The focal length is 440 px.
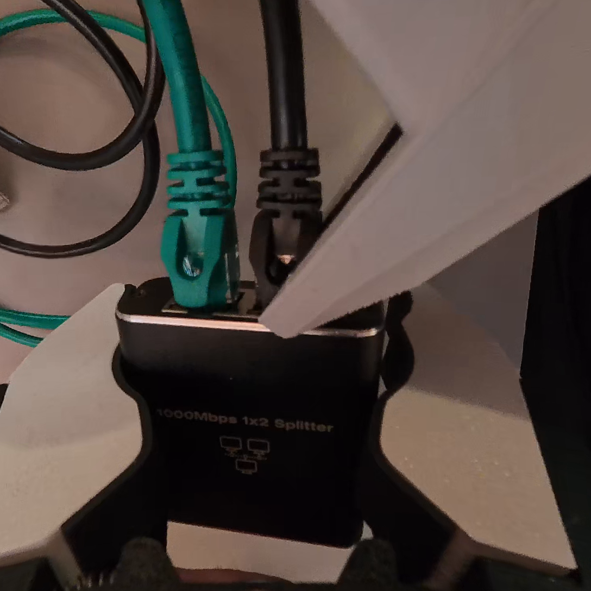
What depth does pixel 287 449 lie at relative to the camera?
3.44 inches

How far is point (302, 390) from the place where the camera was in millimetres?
82

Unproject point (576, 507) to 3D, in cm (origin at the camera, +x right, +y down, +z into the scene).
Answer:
(4.1, 3.1, 6.6)

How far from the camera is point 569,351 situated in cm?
37.1

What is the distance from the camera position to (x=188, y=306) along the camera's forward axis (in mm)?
81

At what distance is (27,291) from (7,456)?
20.2cm

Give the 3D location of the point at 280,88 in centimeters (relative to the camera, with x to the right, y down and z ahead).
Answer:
(-0.3, -3.3, 7.3)

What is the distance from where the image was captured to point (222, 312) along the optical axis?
3.17 inches

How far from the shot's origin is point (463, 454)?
0.07 meters

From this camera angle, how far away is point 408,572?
6.9 centimetres

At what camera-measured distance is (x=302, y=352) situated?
79 mm

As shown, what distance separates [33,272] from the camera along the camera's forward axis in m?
0.24

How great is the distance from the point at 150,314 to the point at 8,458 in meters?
0.03

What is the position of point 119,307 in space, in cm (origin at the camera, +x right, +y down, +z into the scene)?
(-3.5, 0.3, 8.3)
